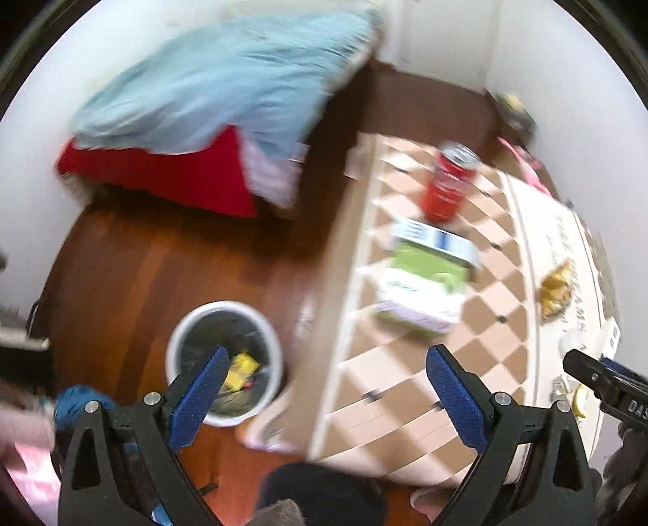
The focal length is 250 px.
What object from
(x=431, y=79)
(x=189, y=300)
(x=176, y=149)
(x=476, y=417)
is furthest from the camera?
(x=431, y=79)

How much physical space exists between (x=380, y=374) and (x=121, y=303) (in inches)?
39.94

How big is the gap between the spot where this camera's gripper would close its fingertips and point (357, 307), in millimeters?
158

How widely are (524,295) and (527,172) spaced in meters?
0.934

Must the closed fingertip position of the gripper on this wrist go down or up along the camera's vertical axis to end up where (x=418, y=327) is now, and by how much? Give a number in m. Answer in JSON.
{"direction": "down", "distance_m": 0.024}

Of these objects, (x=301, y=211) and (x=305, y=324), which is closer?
(x=305, y=324)

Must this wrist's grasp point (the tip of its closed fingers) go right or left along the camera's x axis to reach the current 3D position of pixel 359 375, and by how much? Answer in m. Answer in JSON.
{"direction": "right", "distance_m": 0.035}

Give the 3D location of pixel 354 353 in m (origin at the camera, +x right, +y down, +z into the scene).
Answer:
(0.030, 0.087, 0.261)

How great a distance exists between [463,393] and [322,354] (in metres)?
0.202

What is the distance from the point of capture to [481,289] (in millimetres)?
287

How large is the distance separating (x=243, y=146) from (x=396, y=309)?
0.545m

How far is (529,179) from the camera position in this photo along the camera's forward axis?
2.519 feet

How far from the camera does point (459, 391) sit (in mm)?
75

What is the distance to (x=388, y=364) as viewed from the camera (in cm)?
25.3

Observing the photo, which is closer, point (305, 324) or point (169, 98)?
point (169, 98)

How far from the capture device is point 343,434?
8.71 inches

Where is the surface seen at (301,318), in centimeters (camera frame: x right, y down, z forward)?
(-7.2, 13.0, 71.7)

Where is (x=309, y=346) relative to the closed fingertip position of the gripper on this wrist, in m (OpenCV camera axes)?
(-0.018, 0.045, 0.136)

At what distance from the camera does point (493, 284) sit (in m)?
0.289

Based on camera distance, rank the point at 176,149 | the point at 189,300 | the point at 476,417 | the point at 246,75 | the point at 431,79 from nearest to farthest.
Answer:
the point at 476,417 → the point at 246,75 → the point at 176,149 → the point at 189,300 → the point at 431,79

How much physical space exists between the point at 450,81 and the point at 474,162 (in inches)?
94.12

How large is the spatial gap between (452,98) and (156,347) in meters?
2.428

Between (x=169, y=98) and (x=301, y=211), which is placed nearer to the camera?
(x=169, y=98)

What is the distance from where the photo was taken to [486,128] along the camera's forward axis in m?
1.256

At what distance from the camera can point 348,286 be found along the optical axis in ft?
0.974

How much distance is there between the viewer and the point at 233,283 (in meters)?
0.773

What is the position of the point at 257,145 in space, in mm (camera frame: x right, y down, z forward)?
(-159, -297, 505)
